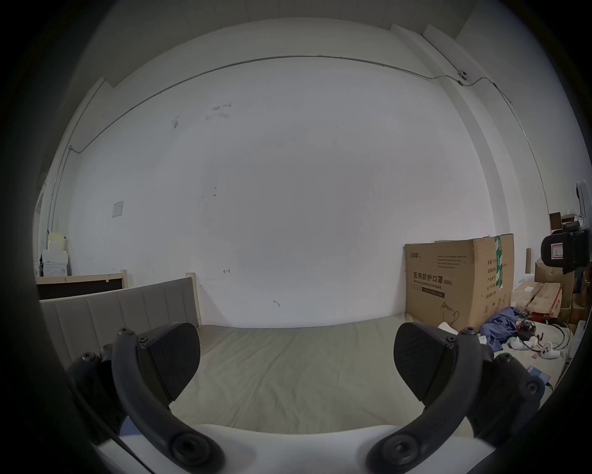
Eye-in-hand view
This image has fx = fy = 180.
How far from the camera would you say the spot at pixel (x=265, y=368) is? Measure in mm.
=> 598
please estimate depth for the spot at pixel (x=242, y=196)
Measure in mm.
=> 1151
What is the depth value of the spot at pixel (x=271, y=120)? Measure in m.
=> 1.198
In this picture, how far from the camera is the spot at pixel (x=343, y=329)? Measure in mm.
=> 940
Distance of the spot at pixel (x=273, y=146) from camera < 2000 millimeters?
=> yes
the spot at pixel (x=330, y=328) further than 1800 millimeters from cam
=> no
